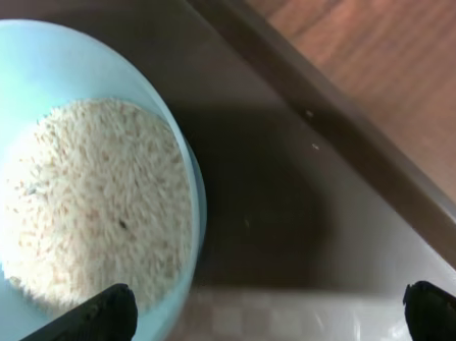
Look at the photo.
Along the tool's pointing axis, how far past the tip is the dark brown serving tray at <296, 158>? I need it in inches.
About 2.2 inches.
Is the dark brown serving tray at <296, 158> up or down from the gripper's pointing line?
Up.
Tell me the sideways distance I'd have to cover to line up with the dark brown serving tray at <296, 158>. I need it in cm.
1.2 centimetres to the right.
